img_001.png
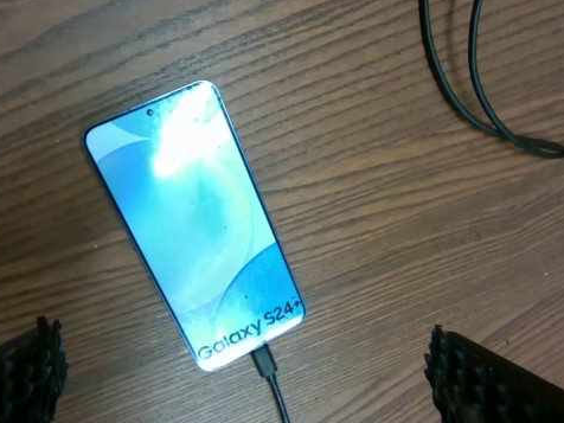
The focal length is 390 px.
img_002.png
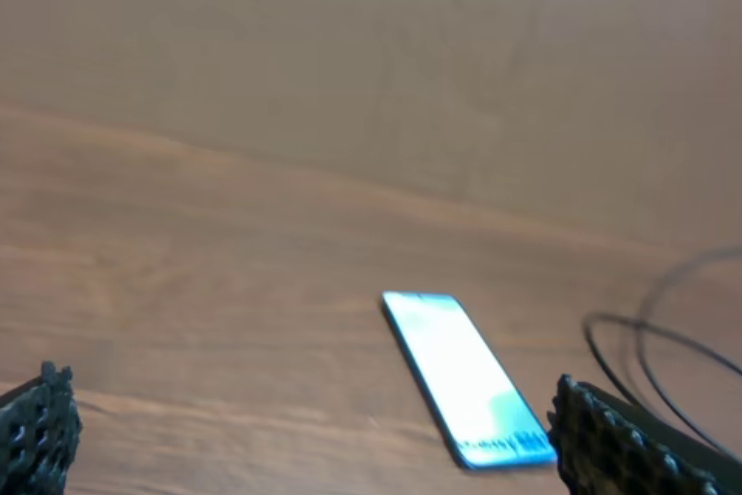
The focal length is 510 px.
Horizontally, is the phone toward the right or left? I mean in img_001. Left
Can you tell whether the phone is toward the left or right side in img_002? Right
